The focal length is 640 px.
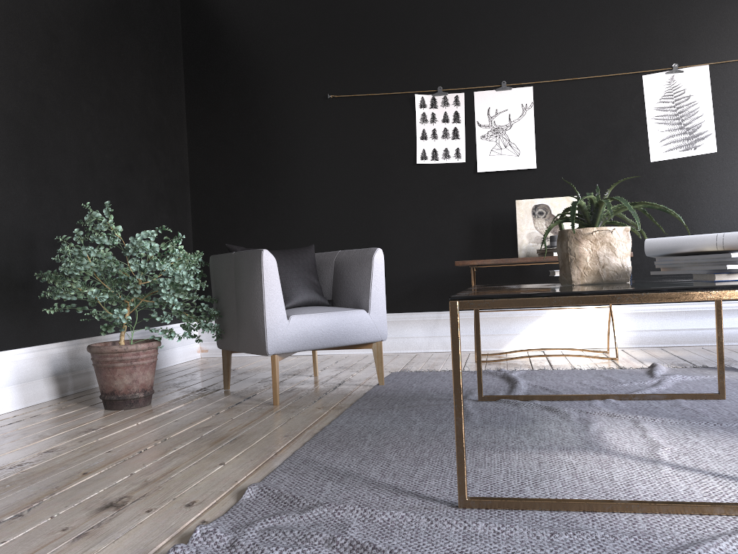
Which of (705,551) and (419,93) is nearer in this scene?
(705,551)

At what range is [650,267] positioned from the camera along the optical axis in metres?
4.87

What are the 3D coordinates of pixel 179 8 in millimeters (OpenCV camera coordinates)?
(-1655, -2460, 5590)

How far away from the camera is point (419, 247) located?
17.1ft

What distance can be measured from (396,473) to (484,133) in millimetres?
3679

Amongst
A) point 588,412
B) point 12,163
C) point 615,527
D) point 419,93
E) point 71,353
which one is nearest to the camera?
point 615,527

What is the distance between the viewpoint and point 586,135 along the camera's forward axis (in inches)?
195

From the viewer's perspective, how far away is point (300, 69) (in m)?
5.39

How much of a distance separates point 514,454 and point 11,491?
5.38 feet

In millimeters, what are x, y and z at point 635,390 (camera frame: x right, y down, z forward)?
(1315, 497, 3156)

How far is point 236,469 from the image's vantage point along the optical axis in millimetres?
2165

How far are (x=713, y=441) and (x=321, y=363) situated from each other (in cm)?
306

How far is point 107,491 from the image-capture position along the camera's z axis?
6.54 feet

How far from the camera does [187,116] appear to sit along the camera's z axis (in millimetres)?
5613

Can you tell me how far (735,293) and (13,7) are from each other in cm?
394

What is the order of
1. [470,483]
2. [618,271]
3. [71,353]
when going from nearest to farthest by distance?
1. [470,483]
2. [618,271]
3. [71,353]

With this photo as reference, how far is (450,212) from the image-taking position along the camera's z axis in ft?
17.0

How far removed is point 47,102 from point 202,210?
6.06 ft

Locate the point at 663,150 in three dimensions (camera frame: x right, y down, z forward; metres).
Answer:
(2.23, -1.05, 4.83)

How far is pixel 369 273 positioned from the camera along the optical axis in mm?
3653

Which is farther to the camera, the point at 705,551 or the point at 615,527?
the point at 615,527

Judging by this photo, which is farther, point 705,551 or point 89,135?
point 89,135

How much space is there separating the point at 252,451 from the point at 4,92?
2.59m
